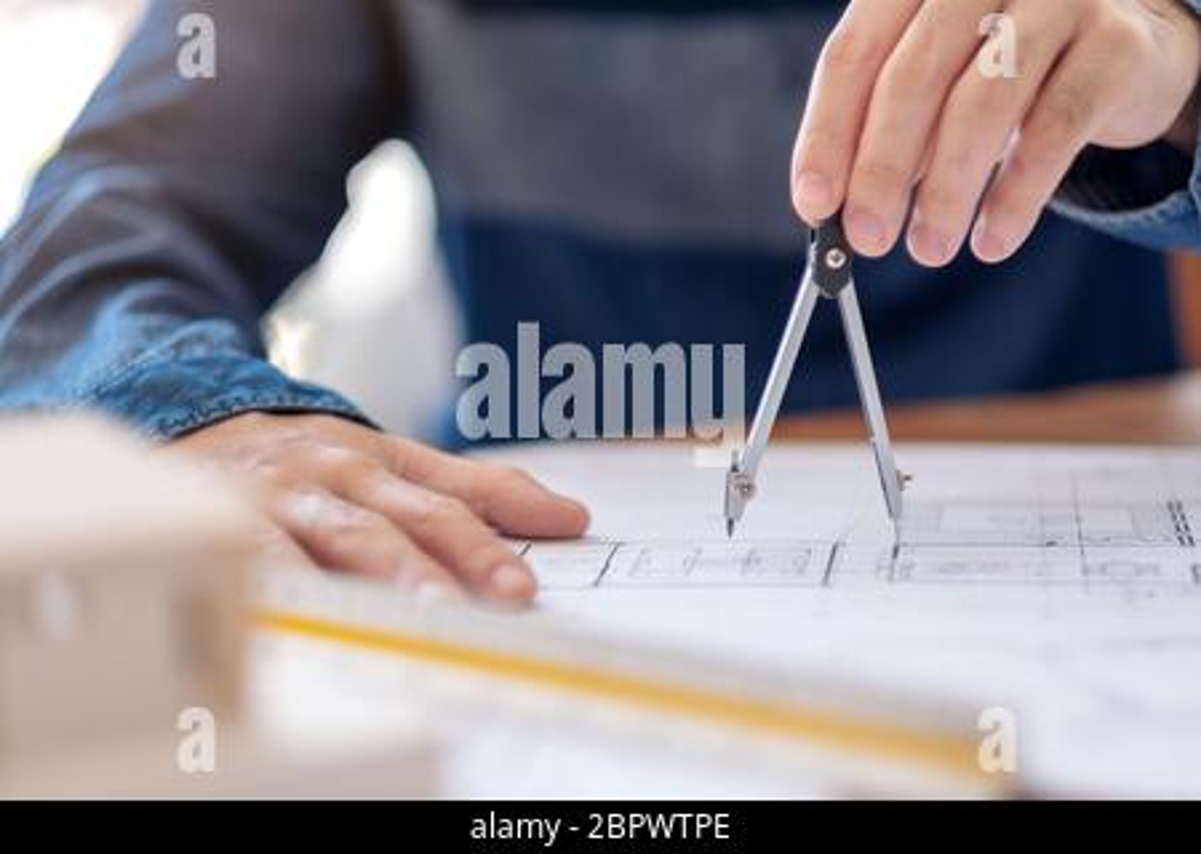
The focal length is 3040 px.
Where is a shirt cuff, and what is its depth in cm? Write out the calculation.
Location: (209, 393)
Endpoints: (84, 401), (356, 406)
Size in pixels = sqrt((356 - 84)**2 + (406 - 401)**2) = 272 px
Real size ~ 9.7 cm
Depth = focal length * real size / size in pixels = 3040 * 9.7 / 272 = 108.4 cm
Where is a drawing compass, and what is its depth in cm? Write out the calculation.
Location: (804, 305)
Endpoints: (732, 535), (839, 214)
Size in pixels = sqrt((839 - 732)**2 + (535 - 214)**2) = 338 px
Real size ~ 11.3 cm
Depth = focal length * real size / size in pixels = 3040 * 11.3 / 338 = 101.6 cm
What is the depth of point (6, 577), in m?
0.712
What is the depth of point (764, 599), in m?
0.956
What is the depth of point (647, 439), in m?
1.300
